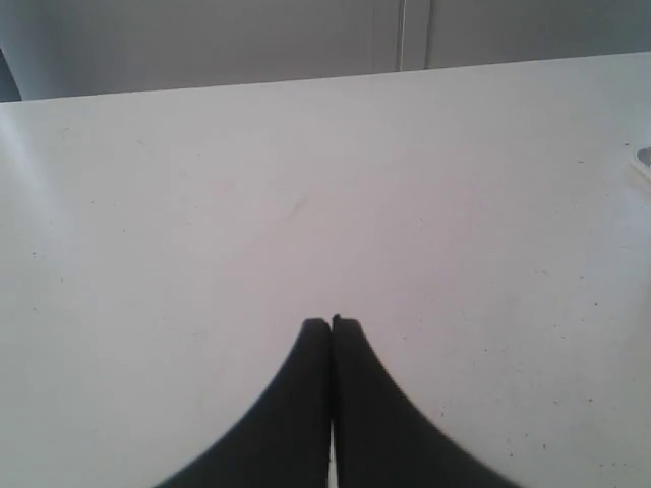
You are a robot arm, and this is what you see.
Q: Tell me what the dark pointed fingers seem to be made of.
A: They seem to be made of dark plastic.
Q: How far away does the bare white table @ 305,204 sit from the point where this was shot?
A: Approx. 45.1 centimeters
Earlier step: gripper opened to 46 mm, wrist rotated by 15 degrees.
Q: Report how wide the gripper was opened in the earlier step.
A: The gripper was opened to 46 mm.
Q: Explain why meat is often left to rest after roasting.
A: Resting lets the juices settle back through the meat, so it stays moist when it's cut.
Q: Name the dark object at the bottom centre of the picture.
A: The gripper's fingers
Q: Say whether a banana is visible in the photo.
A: No, there isn't one.
